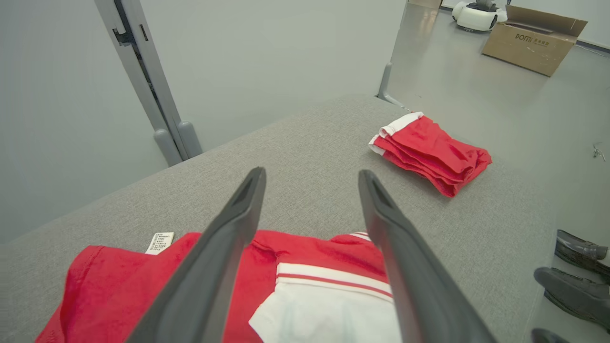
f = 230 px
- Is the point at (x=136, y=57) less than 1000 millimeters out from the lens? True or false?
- true
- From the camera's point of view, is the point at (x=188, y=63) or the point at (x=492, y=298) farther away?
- Of the point at (x=492, y=298) and the point at (x=188, y=63), the one with the larger depth is the point at (x=188, y=63).
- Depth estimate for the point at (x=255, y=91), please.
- In camera coordinates, the point at (x=255, y=91) has a depth of 800 millimeters.
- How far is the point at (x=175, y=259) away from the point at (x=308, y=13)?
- The point at (x=308, y=13) lies at a distance from the point at (x=175, y=259) of about 808 millimeters.
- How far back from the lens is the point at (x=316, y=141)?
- In this image, the depth of the point at (x=316, y=141) is roughly 439 millimeters.
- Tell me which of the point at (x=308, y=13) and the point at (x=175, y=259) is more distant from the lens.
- Of the point at (x=308, y=13) and the point at (x=175, y=259), the one farther from the camera is the point at (x=308, y=13).
